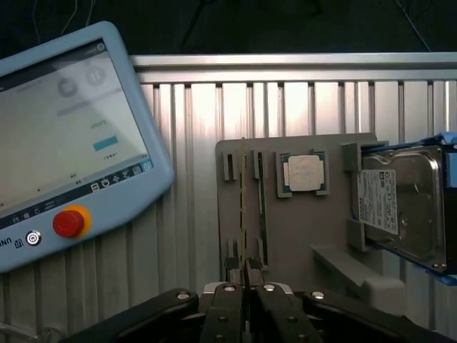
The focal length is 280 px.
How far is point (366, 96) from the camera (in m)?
0.365
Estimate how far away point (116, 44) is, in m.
0.322
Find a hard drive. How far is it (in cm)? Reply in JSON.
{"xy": [405, 196], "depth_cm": 24.8}
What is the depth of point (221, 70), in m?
0.361
